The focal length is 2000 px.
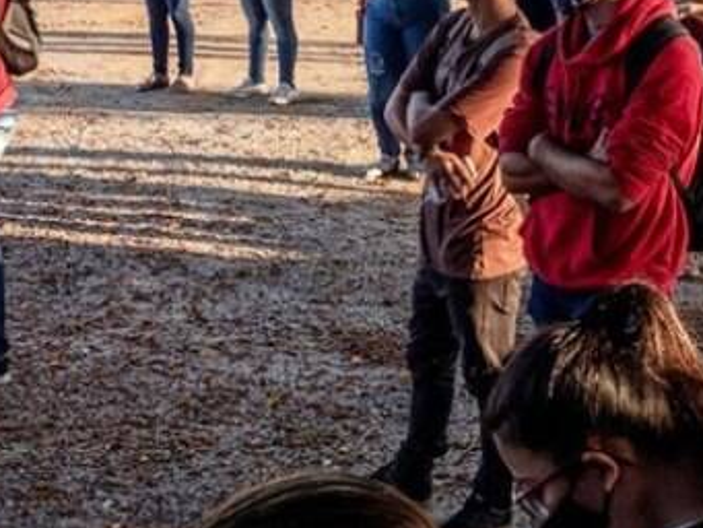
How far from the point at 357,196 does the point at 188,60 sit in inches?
121

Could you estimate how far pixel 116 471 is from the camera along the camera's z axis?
6.76 meters

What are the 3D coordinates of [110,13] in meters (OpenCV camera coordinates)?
(-2.11, -2.19, 17.38)

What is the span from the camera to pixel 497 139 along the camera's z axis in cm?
577

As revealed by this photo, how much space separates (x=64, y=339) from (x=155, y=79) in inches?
222

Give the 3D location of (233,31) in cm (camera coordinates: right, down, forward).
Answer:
(-96, -190, 1632)

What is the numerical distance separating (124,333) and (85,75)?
20.6 ft

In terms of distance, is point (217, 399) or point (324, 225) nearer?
point (217, 399)

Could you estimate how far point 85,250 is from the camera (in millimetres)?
9546

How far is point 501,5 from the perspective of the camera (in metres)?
5.93

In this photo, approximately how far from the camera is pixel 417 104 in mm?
5992

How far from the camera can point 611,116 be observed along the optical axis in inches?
208

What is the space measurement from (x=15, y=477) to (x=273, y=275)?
2.76 m

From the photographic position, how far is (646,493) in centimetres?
280

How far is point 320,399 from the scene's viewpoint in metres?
7.58

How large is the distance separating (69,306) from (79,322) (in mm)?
246

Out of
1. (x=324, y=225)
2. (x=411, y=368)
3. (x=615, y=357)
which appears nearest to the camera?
(x=615, y=357)

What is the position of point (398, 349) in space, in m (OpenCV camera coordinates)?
(0.19, 0.35, 8.20)

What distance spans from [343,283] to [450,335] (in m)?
3.03

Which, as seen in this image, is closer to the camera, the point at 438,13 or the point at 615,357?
the point at 615,357

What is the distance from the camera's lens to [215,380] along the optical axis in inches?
305

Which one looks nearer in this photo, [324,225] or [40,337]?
[40,337]

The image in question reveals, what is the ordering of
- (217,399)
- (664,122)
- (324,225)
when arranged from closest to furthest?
1. (664,122)
2. (217,399)
3. (324,225)
